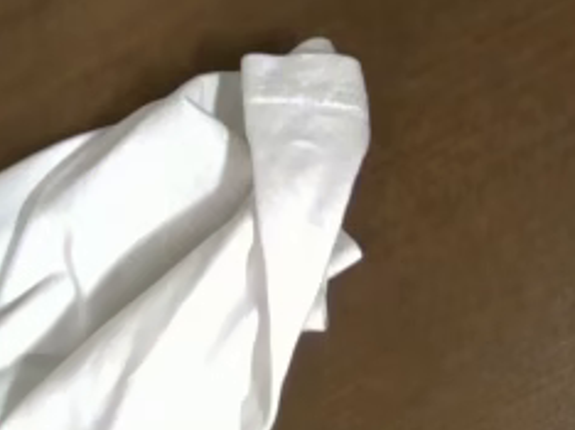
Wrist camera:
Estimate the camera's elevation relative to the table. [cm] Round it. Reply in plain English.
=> The lens's height over the table is 32 cm.
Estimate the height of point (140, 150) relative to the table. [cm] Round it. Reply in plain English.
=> Point (140, 150) is 3 cm above the table.
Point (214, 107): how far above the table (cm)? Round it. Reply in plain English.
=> Point (214, 107) is 3 cm above the table.
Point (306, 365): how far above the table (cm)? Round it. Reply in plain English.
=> Relative to the table, the height of point (306, 365) is 0 cm.
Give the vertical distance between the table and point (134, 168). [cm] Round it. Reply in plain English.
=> Relative to the table, the height of point (134, 168) is 3 cm.
